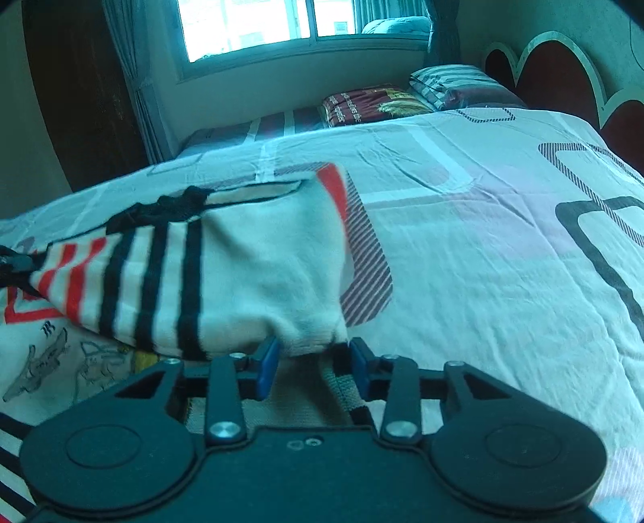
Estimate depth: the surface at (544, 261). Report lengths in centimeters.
~20.6 cm.
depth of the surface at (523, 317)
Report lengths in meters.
~0.174 m.
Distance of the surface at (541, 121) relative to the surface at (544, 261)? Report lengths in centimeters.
~41.0 cm.
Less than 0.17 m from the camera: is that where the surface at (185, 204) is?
No.
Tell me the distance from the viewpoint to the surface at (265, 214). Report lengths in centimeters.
~20.9 cm.
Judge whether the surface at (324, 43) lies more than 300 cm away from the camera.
No.
